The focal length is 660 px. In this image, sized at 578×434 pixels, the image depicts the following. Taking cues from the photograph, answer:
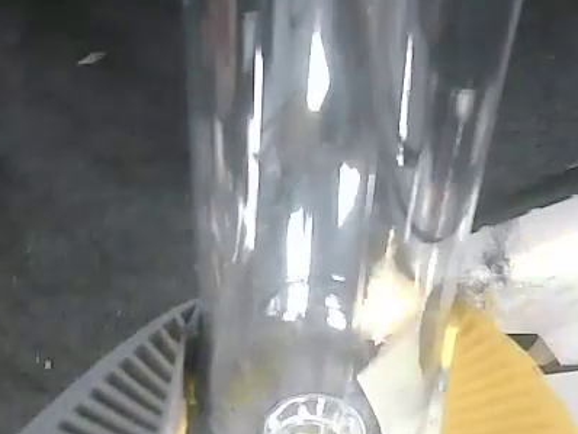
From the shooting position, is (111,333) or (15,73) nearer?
(15,73)

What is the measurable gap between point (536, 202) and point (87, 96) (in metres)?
0.136

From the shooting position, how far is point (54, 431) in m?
0.110

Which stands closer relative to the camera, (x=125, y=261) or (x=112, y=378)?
(x=112, y=378)

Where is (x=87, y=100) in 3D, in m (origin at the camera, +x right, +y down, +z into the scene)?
(-0.046, -0.027, 0.153)

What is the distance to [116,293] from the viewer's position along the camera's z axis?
18.6 cm

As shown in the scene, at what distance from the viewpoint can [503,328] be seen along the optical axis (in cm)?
21.7

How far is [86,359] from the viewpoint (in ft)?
0.651

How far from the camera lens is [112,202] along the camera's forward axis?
0.169 metres

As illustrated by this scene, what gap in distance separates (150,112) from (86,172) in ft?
0.073

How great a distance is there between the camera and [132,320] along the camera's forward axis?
0.634 feet

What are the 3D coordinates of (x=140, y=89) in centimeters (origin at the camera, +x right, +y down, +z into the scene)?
(-3.4, -2.9, 15.4)

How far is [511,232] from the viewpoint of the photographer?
20.3cm

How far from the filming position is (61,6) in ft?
0.457

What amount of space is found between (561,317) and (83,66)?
169 millimetres

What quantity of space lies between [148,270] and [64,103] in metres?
0.053

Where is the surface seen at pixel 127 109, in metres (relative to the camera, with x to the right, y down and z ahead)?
(-0.038, -0.025, 0.156)

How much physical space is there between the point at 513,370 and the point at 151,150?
97 millimetres

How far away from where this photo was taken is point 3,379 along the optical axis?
0.195m

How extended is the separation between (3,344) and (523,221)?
0.518 feet
